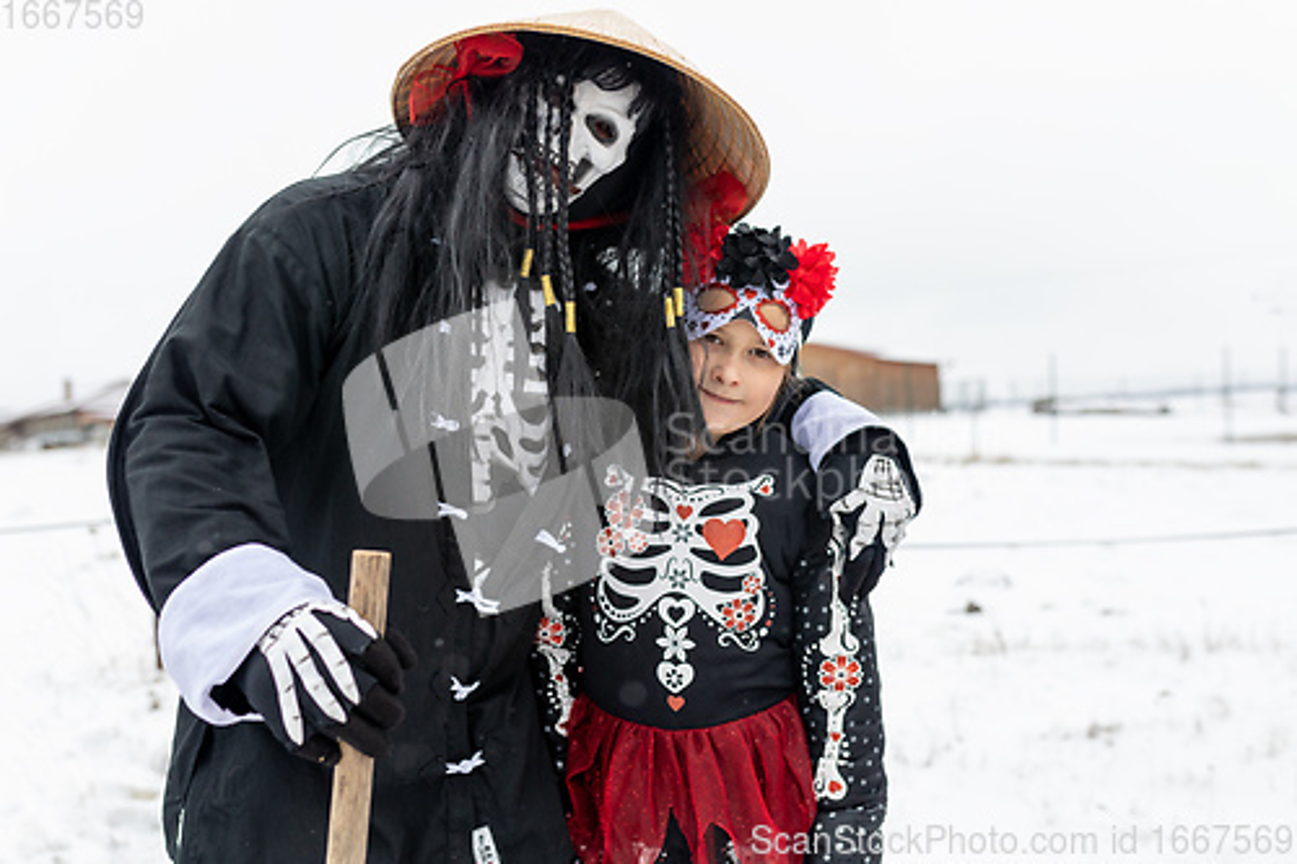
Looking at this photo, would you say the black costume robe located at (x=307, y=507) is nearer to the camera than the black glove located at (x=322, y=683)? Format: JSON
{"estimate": false}

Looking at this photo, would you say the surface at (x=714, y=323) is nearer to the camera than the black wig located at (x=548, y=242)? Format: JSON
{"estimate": false}

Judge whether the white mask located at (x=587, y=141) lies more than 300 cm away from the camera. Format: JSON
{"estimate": false}

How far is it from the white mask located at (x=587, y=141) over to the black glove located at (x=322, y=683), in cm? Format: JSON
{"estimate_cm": 69.5}

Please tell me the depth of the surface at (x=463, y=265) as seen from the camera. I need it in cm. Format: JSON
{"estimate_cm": 132.5}

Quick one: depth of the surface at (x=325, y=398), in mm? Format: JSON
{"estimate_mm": 1310}

